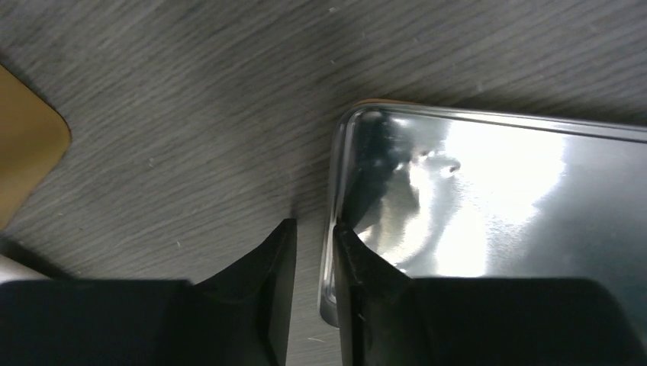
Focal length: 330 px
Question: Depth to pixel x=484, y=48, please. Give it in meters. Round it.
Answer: It's about 0.11 m away.

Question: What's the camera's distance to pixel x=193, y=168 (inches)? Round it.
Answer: The camera is 6 in from pixel x=193, y=168.

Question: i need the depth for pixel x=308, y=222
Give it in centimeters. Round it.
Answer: About 15 cm.

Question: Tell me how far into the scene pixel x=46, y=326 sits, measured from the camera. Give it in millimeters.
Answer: 31 mm.

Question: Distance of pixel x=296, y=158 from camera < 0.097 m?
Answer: No

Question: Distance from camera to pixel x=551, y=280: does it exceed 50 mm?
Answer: No

